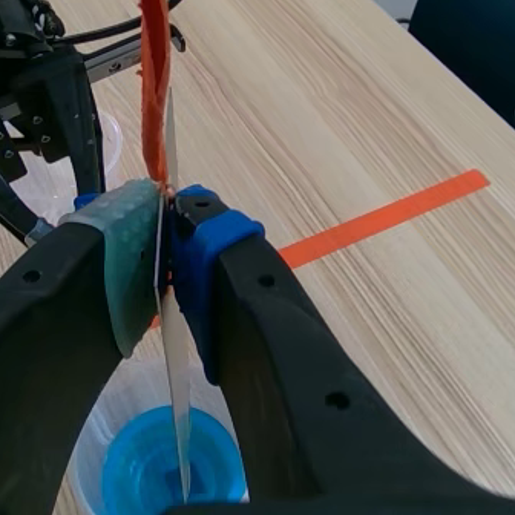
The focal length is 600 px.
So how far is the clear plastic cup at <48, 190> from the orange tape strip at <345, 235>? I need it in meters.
0.250 m or so.
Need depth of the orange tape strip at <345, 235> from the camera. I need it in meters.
0.480 m or so.
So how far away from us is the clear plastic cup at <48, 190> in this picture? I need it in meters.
Estimated at 0.508 m.
